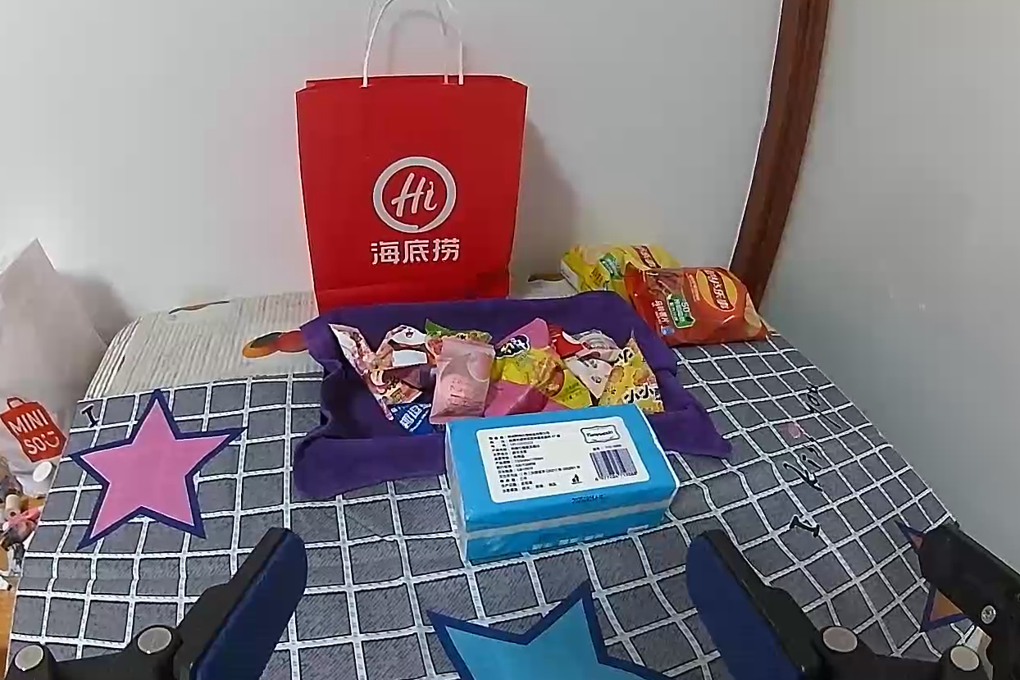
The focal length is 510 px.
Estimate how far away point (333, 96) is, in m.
0.39
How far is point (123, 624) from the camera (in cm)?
25.9
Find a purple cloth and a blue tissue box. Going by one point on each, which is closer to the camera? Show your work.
Purple cloth: pixel (357, 449), depth ≈ 37.9 cm
Blue tissue box: pixel (535, 482), depth ≈ 33.5 cm
Comparison: 33.5 < 37.9
Closer to the camera: blue tissue box
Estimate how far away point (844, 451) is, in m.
0.46
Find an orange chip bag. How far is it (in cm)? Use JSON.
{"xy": [698, 304], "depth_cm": 57.7}
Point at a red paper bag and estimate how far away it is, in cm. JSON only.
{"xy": [407, 164], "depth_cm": 45.7}
